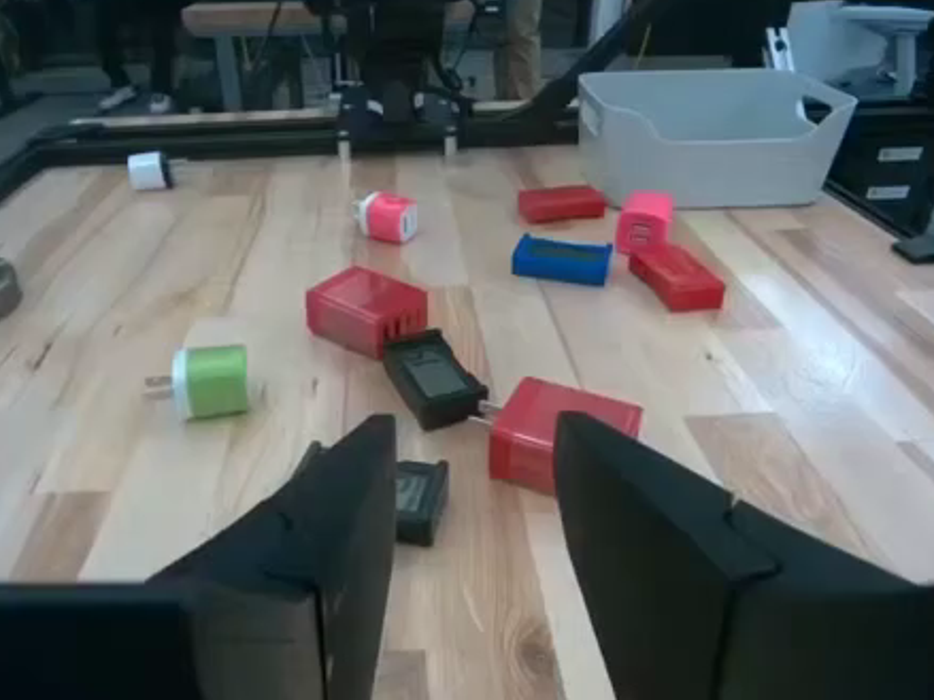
Say whether the pink block at pixel 645,213 is less than 17 centimetres from the pincer tips. (Y/N) -> N
